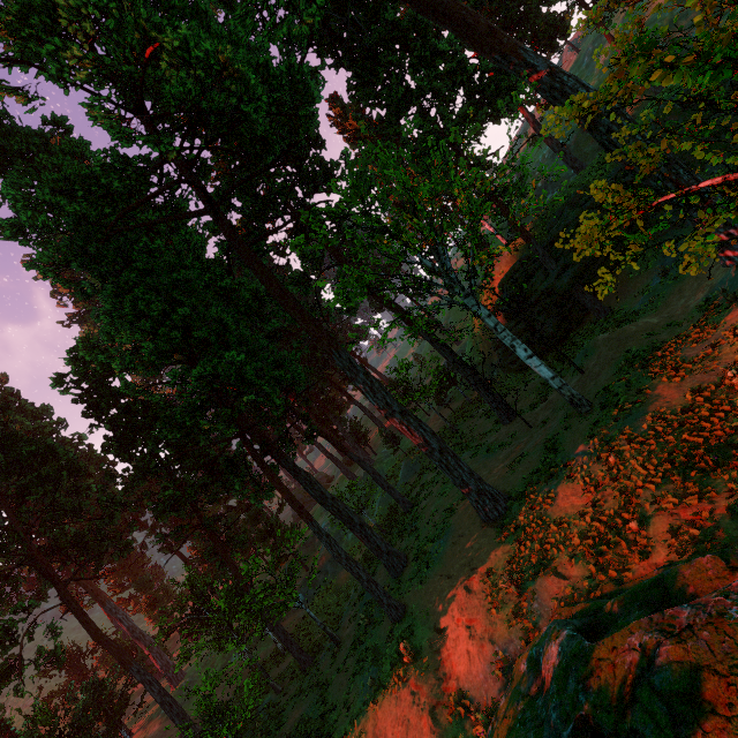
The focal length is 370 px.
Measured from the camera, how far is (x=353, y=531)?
20656 mm

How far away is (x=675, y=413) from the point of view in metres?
13.5

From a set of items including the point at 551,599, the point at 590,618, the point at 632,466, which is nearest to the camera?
the point at 590,618

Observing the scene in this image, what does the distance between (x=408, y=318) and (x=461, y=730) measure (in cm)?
2004

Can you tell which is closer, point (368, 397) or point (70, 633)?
point (368, 397)

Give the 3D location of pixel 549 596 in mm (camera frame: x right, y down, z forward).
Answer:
(5659, 7141, 11570)

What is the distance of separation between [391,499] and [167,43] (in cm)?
3291

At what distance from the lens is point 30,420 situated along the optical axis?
42.2 m

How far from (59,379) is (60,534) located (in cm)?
1233

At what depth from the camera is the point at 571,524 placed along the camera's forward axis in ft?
43.5

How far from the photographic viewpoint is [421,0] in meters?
16.7

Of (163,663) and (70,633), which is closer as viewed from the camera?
(163,663)

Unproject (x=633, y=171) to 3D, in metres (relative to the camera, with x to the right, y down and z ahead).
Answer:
(11.89, -8.88, 16.58)

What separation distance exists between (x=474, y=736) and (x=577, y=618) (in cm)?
476

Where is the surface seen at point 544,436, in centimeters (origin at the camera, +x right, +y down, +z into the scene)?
(914, 351, 1919)

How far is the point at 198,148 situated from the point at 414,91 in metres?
13.7

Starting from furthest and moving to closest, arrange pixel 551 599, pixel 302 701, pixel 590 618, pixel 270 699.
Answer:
1. pixel 270 699
2. pixel 302 701
3. pixel 551 599
4. pixel 590 618

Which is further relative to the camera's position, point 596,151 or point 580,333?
point 596,151

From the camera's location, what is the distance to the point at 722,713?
371 centimetres

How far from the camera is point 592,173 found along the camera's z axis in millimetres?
29453

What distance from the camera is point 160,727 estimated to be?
31859 mm

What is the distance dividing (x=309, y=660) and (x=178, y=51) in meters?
31.9

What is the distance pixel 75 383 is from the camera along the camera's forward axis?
24.9 metres
